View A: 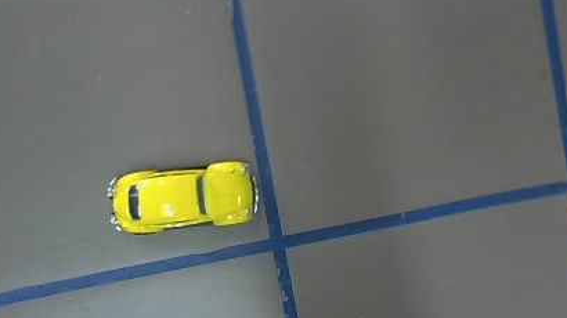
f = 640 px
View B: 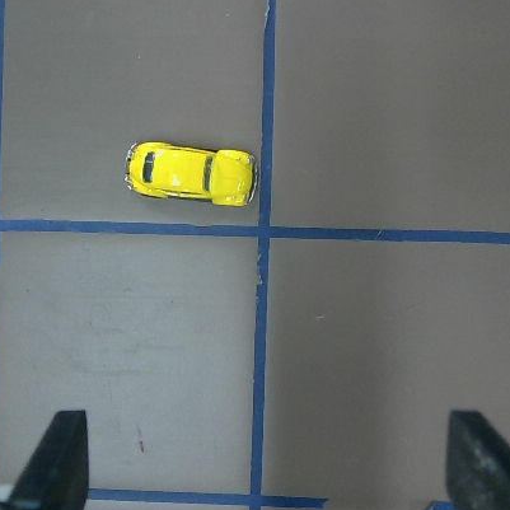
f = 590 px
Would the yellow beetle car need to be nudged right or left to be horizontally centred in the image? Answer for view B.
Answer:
Right.
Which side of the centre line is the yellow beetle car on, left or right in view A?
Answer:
Left.
